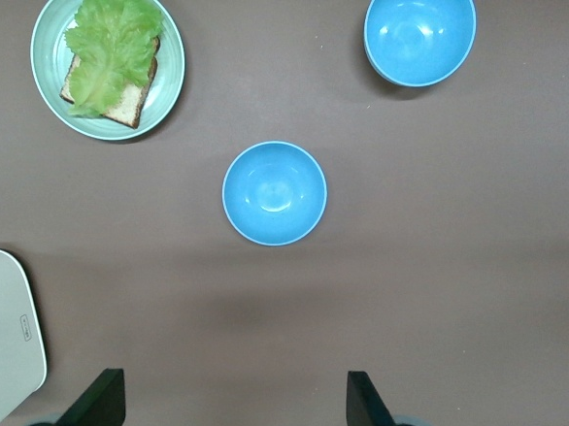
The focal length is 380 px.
Camera view: the blue bowl at <274, 189> left or right of the gripper?
right
How far away along the pointing direction is the blue bowl at <274, 189> from the gripper fingertips?
37.0 cm
